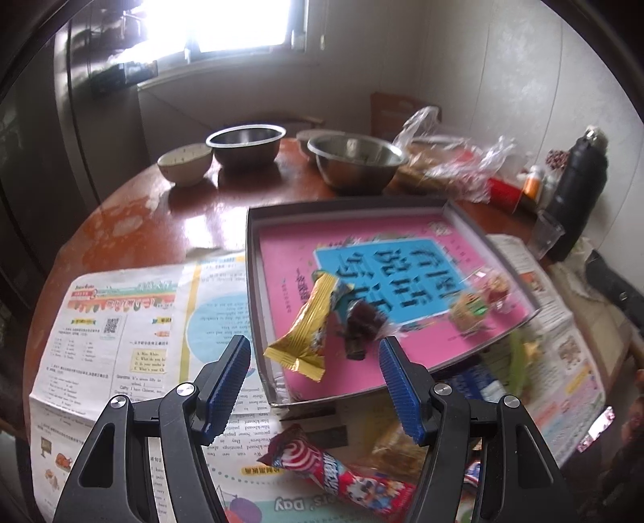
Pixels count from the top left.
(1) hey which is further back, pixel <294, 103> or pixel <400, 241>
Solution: Pixel <294, 103>
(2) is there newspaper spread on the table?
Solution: Yes, printed newspaper sheets are spread over the table.
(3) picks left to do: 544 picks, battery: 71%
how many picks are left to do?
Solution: There are 544 picks left to do.
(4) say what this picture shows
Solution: A two-fingered gripper with blue pads faces a round wooden table holding newspaper, a shallow pink-lined box with candies and wrappers, and some bowls.
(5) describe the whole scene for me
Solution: A round reddish-brown table stands near a bright window and pale walls, with newspaper spread over its near side. A shallow box with a pink and blue lining sits on the paper with several wrapped items in and around it. Metal bowls, a plastic bag and a black bottle are toward the back, and a black gripper with blue pads reaches in from the bottom.
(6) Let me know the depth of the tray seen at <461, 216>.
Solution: 32 cm
